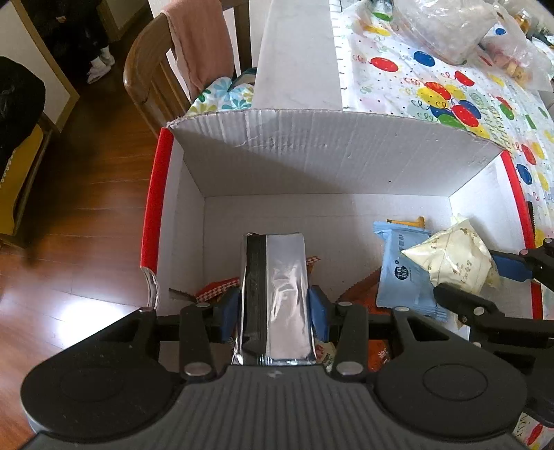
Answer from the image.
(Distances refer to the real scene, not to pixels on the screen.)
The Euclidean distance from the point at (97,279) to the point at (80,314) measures 198mm.
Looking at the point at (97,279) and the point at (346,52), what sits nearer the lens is the point at (346,52).
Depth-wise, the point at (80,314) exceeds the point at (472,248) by 746mm.
